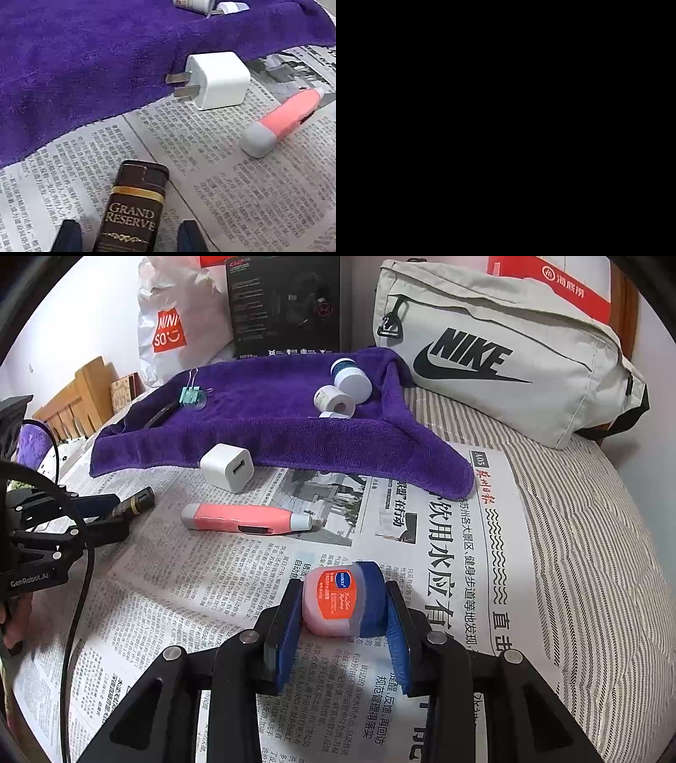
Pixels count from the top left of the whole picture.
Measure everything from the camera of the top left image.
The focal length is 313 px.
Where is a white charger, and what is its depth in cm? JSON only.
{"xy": [218, 80], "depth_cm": 15.9}
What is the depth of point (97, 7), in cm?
24.9
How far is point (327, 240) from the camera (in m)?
0.12
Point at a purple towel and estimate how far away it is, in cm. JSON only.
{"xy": [53, 52], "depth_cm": 20.3}
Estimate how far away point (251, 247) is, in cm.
12.1
